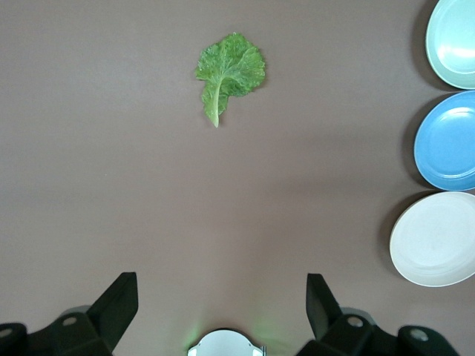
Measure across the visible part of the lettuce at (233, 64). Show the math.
Physical span ≈ 13.5 cm
Edge pixels: (201, 97), (253, 45)
Span in the image = √((253 − 201)² + (97 − 45)²) = 74 px
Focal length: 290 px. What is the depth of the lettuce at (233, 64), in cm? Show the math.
Distance = focal length × physical span ÷ span in the image = 290 × 13.5 ÷ 74 = 52.9 cm
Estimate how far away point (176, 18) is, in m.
0.531
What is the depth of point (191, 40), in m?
0.541
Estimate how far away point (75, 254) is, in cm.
66.5
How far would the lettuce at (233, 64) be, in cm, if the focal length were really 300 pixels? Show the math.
Distance = focal length × physical span ÷ span in the image = 300 × 13.5 ÷ 74 = 54.7 cm
